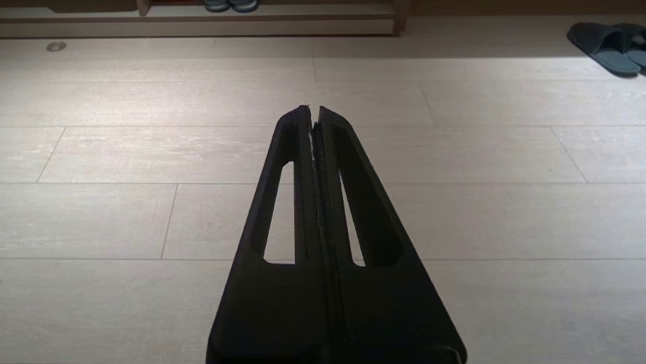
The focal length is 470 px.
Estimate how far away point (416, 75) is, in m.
1.350
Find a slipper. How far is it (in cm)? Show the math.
Location: (597, 38)
Edges: (580, 23), (640, 70)
Apparent span = √((640 - 580)² + (70 - 23)²) = 76 px
True span ≈ 23.0 cm
Depth = focal length × true span / apparent span = 470 × 23.0 / 76 = 142.2 cm
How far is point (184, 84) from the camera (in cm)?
132.3
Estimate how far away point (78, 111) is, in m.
1.235
